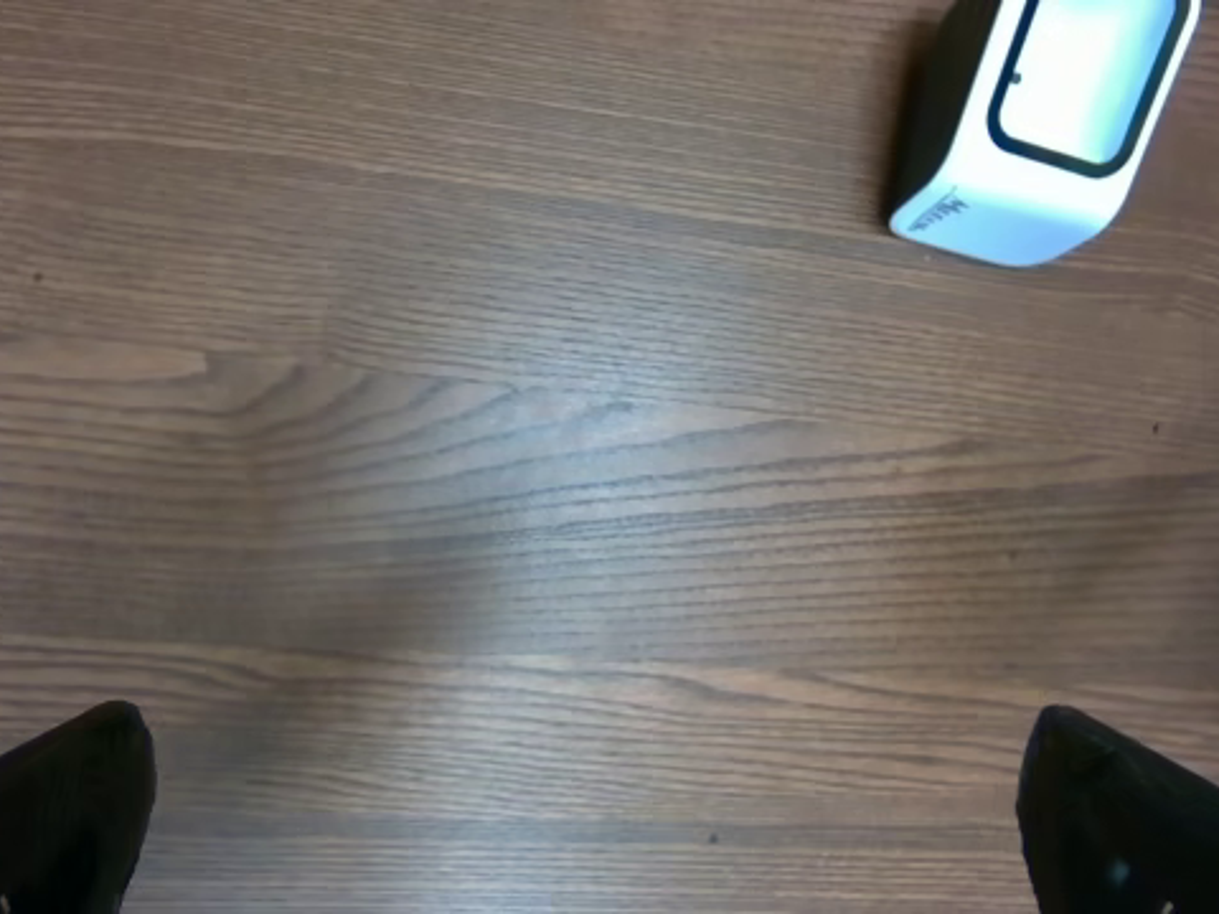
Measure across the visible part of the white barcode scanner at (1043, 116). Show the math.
True size ≈ 10.1 cm
Edges: (923, 79), (1144, 148)
Size in the image = √((1144 − 923)² + (148 − 79)²) = 232 px
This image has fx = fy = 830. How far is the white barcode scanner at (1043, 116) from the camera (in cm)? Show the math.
Depth = focal length × true size / size in the image = 830 × 10.1 / 232 = 36.1 cm
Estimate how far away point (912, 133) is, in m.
0.40
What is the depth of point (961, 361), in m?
0.41
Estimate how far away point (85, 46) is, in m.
0.34
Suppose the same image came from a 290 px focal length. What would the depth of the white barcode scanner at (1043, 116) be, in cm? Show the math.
Depth = focal length × true size / size in the image = 290 × 10.1 / 232 = 12.6 cm
